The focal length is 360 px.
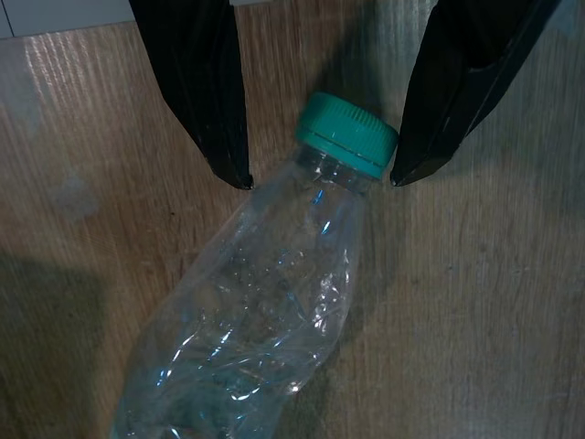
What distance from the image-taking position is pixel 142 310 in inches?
6.12

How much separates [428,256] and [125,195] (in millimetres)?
124

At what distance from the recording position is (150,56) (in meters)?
0.070

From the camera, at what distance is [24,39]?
4.96 inches

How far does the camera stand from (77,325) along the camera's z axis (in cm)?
16.6

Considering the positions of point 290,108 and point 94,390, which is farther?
point 94,390

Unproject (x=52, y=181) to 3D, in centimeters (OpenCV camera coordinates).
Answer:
(-9.5, -1.8, 14.3)

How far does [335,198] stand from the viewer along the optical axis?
4.19 inches

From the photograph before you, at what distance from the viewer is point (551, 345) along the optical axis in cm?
16.6

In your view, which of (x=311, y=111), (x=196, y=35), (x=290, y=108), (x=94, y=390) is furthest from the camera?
(x=94, y=390)

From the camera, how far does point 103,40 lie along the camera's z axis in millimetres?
127

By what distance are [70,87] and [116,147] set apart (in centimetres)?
2.6

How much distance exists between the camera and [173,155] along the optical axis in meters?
0.141

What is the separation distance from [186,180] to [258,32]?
61mm

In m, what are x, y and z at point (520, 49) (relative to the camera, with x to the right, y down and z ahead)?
(0.039, -0.030, 0.061)

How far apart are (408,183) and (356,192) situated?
0.051 feet

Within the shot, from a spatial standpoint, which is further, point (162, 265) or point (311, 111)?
point (162, 265)
